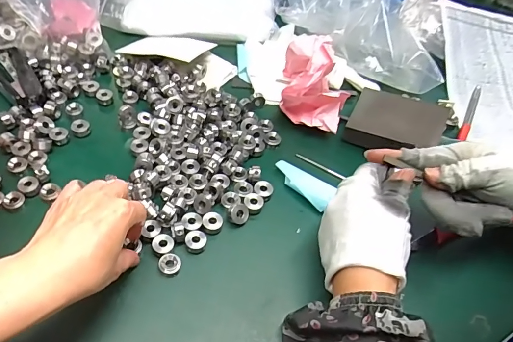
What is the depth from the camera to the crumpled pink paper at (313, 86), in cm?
43.5
